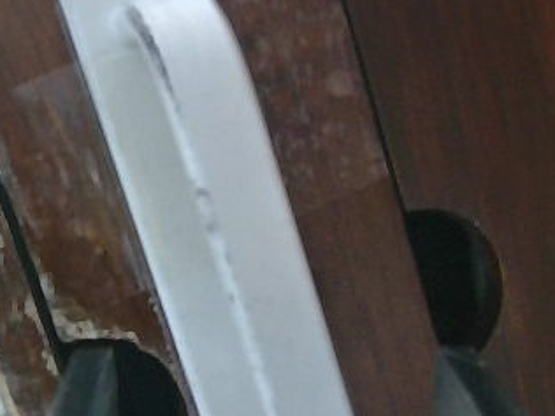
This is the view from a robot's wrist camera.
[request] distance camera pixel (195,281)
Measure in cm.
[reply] 16.1 cm or so.
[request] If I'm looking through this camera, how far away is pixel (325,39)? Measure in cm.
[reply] I'd estimate 17.3 cm.
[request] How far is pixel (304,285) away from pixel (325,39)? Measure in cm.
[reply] It's about 5.9 cm.
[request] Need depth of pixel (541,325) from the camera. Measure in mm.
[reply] Its depth is about 198 mm.
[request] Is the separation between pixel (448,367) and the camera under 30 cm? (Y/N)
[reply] Y
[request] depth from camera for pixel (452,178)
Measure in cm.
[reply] Pixel (452,178) sits about 18.7 cm away.
